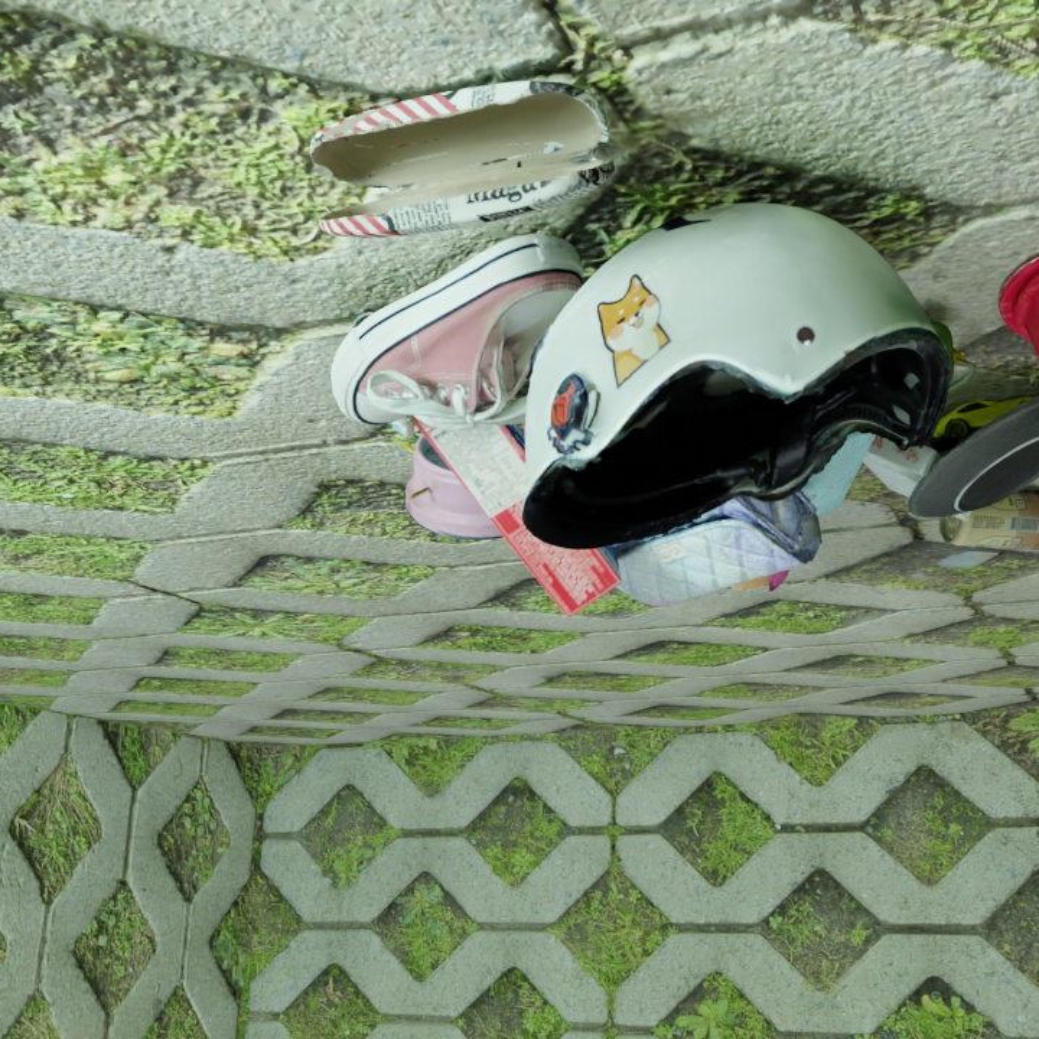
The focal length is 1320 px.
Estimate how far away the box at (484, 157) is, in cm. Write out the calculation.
Opposite edges: (325, 216), (620, 161)
Actual span ≈ 15.8 cm
Apparent span = √((620 − 325)² + (216 − 161)²) = 300 px
Distance = focal length × actual span ÷ apparent span = 1320 × 15.8 ÷ 300 = 69.5 cm
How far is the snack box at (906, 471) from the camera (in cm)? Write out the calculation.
Opposite edges: (870, 436), (933, 467)
Actual span ≈ 6.2 cm
Apparent span = √((933 − 870)² + (467 − 436)²) = 70 px
Distance = focal length × actual span ÷ apparent span = 1320 × 6.2 ÷ 70 = 116.9 cm
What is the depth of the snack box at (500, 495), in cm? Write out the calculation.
Opposite edges: (422, 423), (574, 615)
Actual span ≈ 19.0 cm
Apparent span = √((574 − 422)² + (615 − 423)²) = 245 px
Distance = focal length × actual span ÷ apparent span = 1320 × 19.0 ÷ 245 = 102.4 cm
